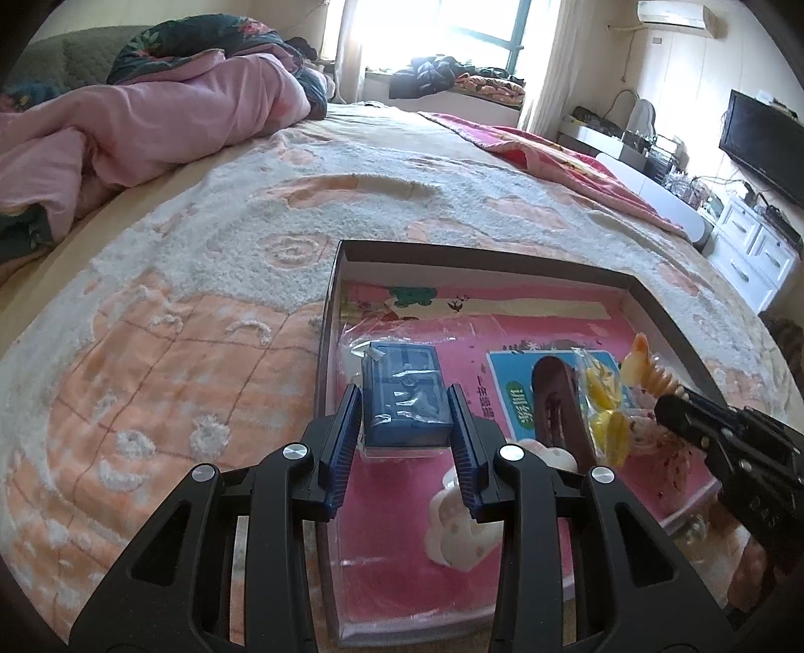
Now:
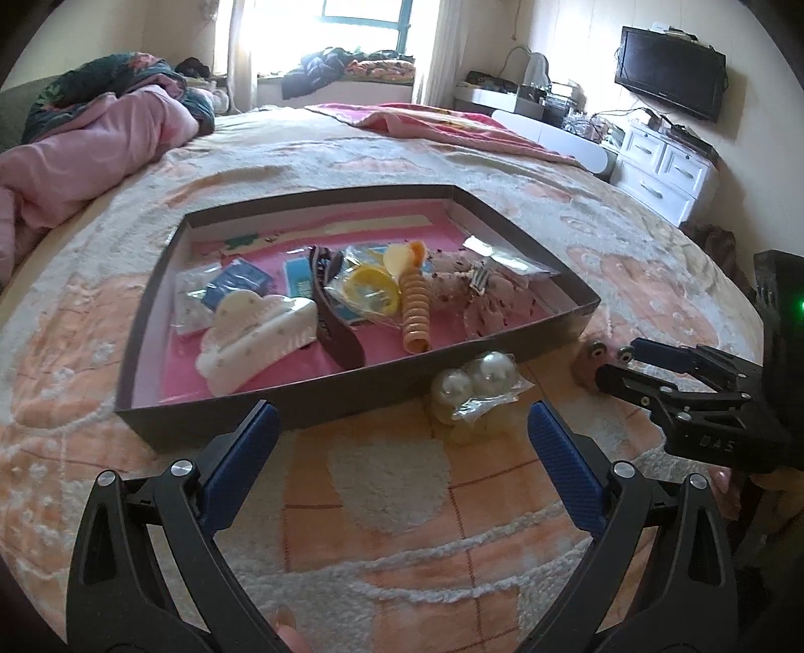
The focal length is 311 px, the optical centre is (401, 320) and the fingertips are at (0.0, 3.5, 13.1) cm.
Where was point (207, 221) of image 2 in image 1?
[371, 257]
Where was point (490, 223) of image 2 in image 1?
[665, 332]
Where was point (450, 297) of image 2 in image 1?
[664, 443]
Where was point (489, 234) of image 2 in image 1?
[663, 345]
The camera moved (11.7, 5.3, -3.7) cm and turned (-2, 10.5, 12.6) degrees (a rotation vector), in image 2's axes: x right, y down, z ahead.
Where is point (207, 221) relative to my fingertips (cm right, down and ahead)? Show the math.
Same point in image 1: (371, 257)
Lens distortion: too large to triangulate
Depth ≈ 25.0 cm
Right of the camera ≈ -19.0 cm
Down from the camera ≈ -9.7 cm
Offset = (right, down, depth) - fingertips = (-19.0, -9.7, 25.0) - (0.0, 3.5, 13.1) = (-19.0, -13.2, 11.9) cm
Would the fingertips close on that exact spot? no
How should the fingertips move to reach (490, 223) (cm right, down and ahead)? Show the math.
Same point in image 1: (665, 332)
Lens distortion: too large to triangulate
Depth ≈ 29.8 cm
Right of the camera ≈ 9.1 cm
Down from the camera ≈ -10.0 cm
Offset = (right, down, depth) - fingertips = (9.1, -10.0, 29.8) - (0.0, 3.5, 13.1) = (9.1, -13.5, 16.7) cm
Would the fingertips close on that exact spot? no
